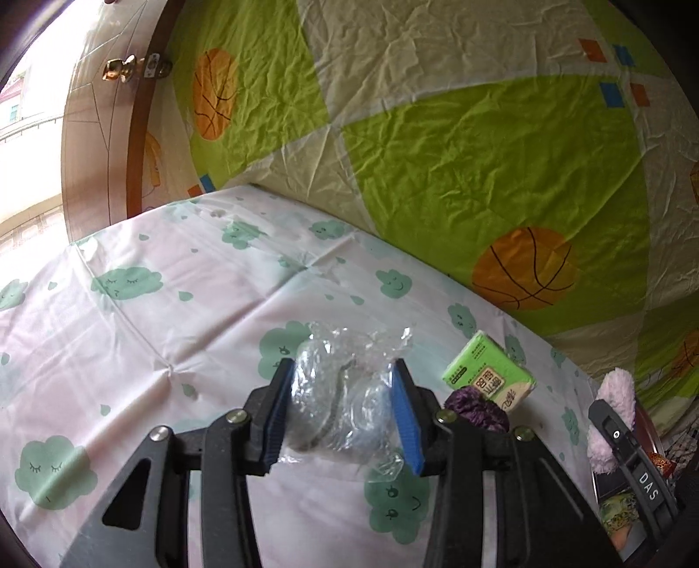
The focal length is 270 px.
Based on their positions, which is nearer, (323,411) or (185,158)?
(323,411)

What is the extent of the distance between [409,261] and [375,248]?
51 millimetres

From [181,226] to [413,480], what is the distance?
32.0 centimetres

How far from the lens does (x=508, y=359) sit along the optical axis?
175 mm

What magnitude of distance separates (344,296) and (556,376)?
0.337 meters

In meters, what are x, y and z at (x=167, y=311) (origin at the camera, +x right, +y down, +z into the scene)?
(-0.128, 0.009, 0.167)

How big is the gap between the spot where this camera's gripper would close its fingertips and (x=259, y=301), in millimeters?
110

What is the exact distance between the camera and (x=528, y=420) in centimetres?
20.4

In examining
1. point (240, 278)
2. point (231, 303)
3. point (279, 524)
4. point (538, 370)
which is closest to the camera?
point (279, 524)

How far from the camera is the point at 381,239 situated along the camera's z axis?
0.380 metres

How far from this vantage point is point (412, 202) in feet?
1.026

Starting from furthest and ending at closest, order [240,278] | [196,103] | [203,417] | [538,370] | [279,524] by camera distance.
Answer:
[196,103] → [538,370] → [240,278] → [203,417] → [279,524]

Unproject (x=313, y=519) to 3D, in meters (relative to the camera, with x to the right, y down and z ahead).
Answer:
(-0.015, 0.113, 0.101)

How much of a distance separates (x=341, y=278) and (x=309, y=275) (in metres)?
0.037

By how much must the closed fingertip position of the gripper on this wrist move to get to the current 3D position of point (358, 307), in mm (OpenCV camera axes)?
(15, -26, 120)

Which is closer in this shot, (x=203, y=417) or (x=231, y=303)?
(x=203, y=417)

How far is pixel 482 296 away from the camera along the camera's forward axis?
1.156ft

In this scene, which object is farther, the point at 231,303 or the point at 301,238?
the point at 301,238

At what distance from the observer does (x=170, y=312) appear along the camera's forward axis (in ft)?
0.550

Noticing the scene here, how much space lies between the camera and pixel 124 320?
144mm

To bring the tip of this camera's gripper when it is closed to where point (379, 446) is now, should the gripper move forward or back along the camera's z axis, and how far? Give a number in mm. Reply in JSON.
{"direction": "back", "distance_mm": 30}

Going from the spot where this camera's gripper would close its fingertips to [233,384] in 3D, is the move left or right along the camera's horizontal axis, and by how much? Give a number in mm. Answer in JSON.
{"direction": "left", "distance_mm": 66}

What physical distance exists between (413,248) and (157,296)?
0.312m

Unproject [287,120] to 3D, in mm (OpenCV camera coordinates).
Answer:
(-75, -248, 307)

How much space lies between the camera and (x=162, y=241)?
0.223 m

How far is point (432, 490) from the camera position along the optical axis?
13.1 centimetres

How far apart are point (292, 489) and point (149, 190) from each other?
2.317 ft
